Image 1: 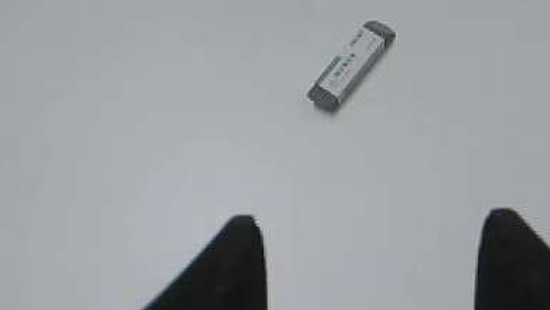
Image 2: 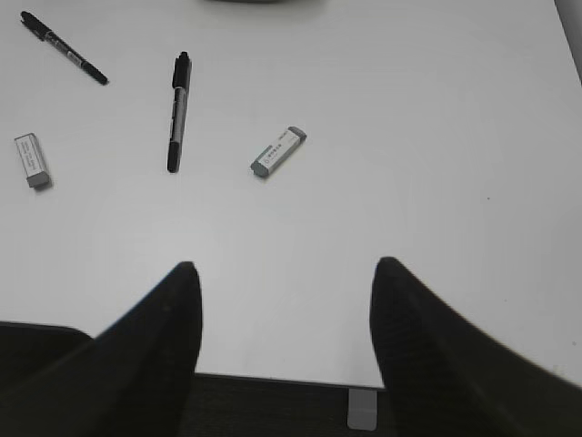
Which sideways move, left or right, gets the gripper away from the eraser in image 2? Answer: right
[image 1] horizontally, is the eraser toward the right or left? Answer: right
